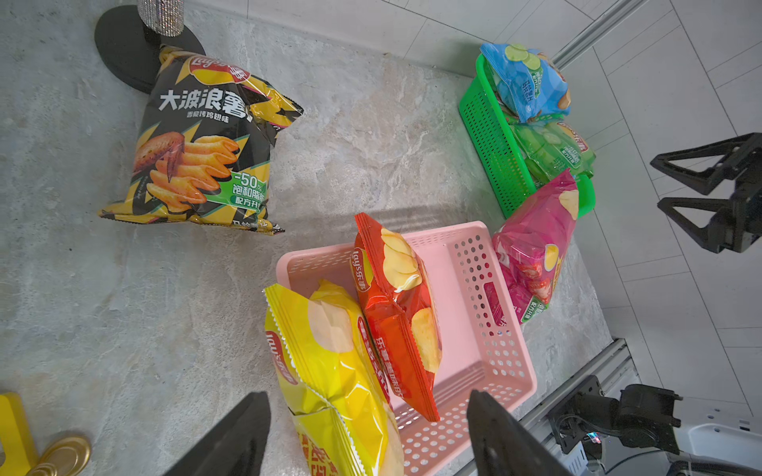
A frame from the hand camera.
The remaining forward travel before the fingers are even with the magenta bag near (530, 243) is 30.3 cm.
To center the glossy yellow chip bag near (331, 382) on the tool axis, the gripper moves 2.4 cm to the left and 5.9 cm down.
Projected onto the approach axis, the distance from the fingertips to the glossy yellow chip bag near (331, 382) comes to 5.3 cm.
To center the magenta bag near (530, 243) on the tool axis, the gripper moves 24.5 cm to the right and 8.8 cm down.
